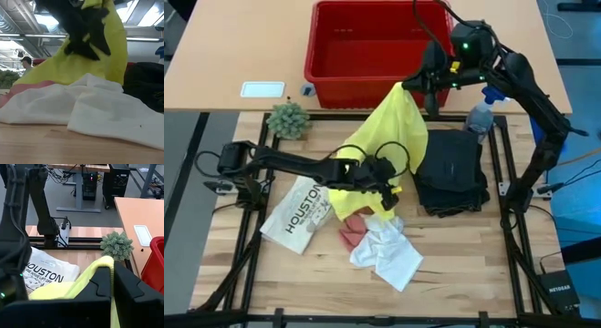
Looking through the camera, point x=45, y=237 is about 71.8 cm away.
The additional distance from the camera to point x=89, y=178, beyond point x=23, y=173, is 198.8 cm.
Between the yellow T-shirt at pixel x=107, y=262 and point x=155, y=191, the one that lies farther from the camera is point x=155, y=191.
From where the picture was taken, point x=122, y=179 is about 205.3 cm away.
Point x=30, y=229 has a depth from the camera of 84.9 cm.
